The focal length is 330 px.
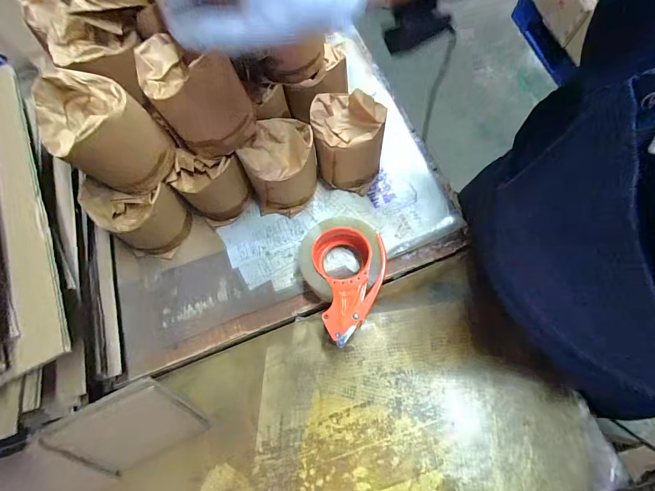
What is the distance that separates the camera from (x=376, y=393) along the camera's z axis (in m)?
0.438

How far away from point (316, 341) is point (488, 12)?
523 mm

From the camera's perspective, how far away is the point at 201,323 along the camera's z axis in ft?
1.570

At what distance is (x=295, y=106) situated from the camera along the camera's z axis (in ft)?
1.693

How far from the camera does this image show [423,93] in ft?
1.836

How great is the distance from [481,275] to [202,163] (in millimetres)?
420

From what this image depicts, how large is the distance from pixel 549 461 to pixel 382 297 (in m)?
0.283

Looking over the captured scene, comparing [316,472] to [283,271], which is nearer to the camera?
[316,472]

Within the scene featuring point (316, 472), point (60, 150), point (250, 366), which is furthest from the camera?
point (250, 366)

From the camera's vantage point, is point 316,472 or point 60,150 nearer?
point 60,150

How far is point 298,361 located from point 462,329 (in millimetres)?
235

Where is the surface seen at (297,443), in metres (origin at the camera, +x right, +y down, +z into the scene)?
(-0.039, 0.257, 0.425)

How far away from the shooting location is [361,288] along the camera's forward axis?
42.4cm

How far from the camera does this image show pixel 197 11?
235 millimetres

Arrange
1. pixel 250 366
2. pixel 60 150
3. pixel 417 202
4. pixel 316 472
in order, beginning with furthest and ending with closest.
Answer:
pixel 417 202, pixel 250 366, pixel 316 472, pixel 60 150

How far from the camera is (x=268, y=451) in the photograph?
1.392ft

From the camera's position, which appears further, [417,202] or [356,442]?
[417,202]

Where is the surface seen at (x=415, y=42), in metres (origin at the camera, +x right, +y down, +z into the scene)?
(0.094, -0.218, 0.353)

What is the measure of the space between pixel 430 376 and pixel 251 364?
24.7cm

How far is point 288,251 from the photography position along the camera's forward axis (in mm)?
506

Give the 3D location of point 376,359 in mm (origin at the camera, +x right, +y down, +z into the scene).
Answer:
(67, 158, 452)

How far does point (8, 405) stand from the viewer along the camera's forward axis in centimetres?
27.5

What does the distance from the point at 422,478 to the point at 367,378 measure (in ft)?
0.430
